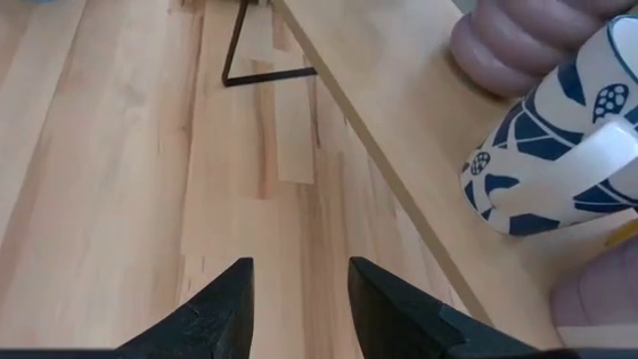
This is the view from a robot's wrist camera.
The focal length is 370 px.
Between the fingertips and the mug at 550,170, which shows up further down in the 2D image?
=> the fingertips
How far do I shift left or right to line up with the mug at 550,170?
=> 11.6 cm right
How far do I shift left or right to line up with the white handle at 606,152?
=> 12.8 cm right
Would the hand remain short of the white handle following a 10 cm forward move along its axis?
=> no
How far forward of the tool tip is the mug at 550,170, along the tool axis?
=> 6.6 cm
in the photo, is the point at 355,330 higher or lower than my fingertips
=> lower
